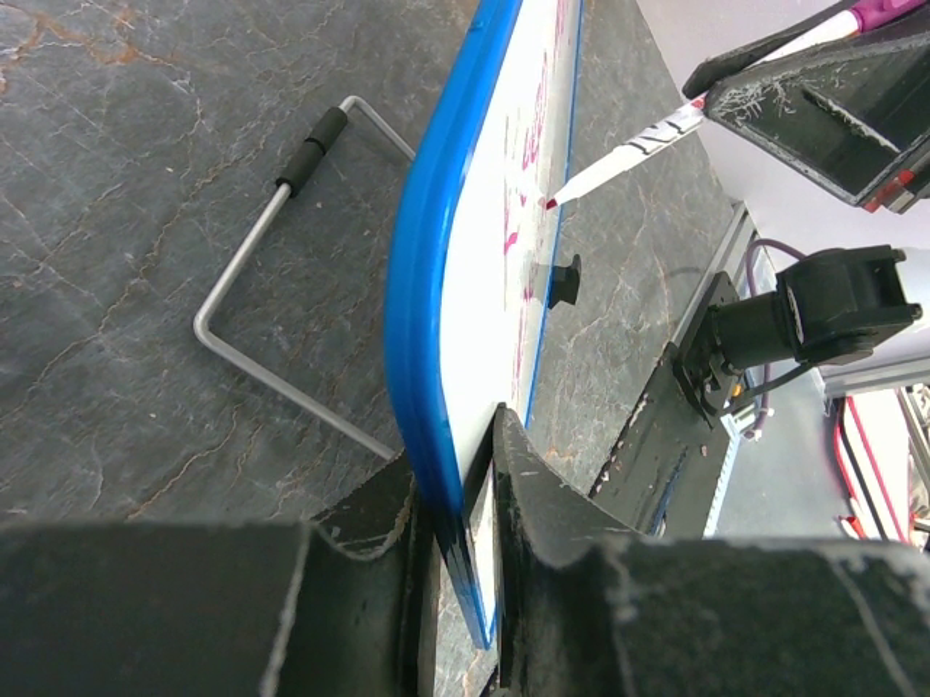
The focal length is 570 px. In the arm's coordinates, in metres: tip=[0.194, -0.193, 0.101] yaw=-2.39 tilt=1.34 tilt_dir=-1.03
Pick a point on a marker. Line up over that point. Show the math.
Marker: at (847, 25)
Going straight down, the gripper lands at: (295, 474)
Offset right in the picture ≈ 0.101 m
Offset up in the picture ≈ 0.146 m
Picture right, in the arm's axes = (cos(yaw), sin(yaw)) = (cos(-2.39), sin(-2.39)) = (-0.731, -0.683)
Picture up, in the arm's axes = (-sin(yaw), cos(yaw)) = (0.683, -0.731)
Move = offset right × picture right + offset up × picture up = 0.101 × (-0.731, -0.683) + 0.146 × (0.683, -0.731) = (0.026, -0.176) m
Target = tip + move = (0.194, -0.193) + (0.026, -0.176) = (0.220, -0.369) m
Length of the move = √(0.026² + (-0.176)²) = 0.178 m
Lined up before the move (within 0.02 m)? 0.178 ≥ 0.02, so no
